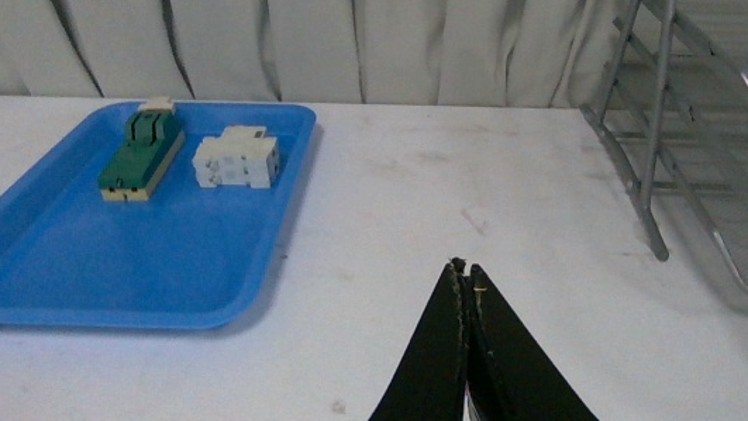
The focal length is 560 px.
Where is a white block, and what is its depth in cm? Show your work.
Pixel: (238, 159)
Endpoints: (193, 156), (278, 156)
Apparent size = 278 - 193 = 85 px
True size ~ 8.1 cm
Distance = focal length * true size / apparent size = 560 * 8.1 / 85 = 53.4 cm
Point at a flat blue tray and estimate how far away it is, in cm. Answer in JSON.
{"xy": [52, 279], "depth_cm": 45.7}
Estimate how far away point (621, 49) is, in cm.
57.9
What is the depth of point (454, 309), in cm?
8.4
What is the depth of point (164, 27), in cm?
65.2
